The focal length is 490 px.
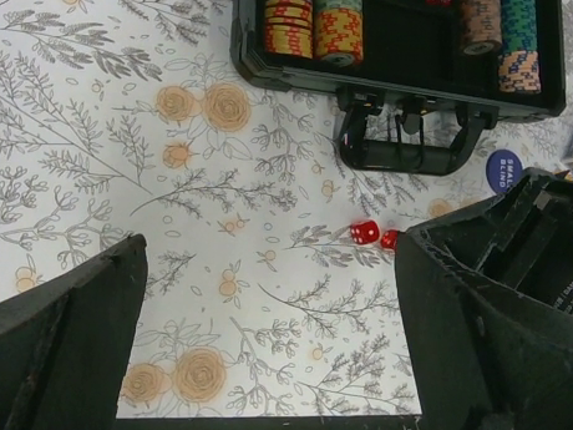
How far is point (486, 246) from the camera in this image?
301mm

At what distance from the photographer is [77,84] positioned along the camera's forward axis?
0.333 metres

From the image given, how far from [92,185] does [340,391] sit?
255mm

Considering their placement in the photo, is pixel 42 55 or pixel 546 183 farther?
pixel 42 55

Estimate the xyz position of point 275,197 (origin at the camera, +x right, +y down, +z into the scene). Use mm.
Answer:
(-9, -14, 392)

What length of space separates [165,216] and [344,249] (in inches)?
6.01

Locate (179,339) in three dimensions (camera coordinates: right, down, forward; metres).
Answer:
(-0.077, 0.090, 0.358)

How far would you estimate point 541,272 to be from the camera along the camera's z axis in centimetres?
27.5

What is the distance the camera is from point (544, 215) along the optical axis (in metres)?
0.270

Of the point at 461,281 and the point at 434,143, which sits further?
the point at 434,143

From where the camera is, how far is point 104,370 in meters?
0.113

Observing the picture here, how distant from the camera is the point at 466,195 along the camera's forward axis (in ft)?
1.548

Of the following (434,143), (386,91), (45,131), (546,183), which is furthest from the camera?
(434,143)

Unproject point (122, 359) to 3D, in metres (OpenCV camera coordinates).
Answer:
(-0.043, 0.037, 0.128)

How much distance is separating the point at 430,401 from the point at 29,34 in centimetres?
33.7

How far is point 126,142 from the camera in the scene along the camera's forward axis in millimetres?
346

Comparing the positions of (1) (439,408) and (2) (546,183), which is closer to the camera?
(1) (439,408)

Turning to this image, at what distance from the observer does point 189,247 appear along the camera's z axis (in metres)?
0.363

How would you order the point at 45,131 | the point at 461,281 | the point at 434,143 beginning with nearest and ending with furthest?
the point at 461,281, the point at 45,131, the point at 434,143

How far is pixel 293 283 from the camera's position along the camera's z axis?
39.6cm

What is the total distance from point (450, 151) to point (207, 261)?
236 millimetres

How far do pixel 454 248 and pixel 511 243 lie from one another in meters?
0.049

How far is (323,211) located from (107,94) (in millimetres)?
191
